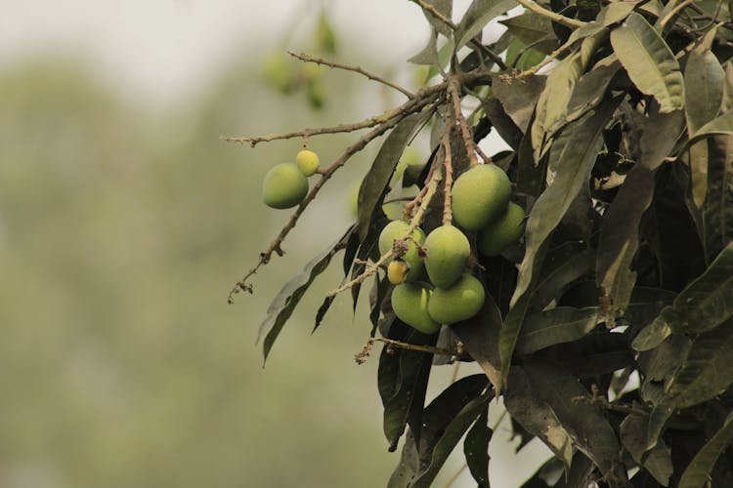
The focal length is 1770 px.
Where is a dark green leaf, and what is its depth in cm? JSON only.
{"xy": [552, 213], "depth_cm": 138.9}
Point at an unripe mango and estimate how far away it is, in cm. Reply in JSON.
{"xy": [480, 196], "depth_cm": 147.0}
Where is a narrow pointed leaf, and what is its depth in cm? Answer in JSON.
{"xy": [294, 295], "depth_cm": 165.9}
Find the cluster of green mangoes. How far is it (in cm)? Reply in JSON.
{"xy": [450, 252], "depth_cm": 145.3}
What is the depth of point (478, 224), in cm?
148.7
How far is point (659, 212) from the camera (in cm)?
146.4
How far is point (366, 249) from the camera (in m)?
1.64
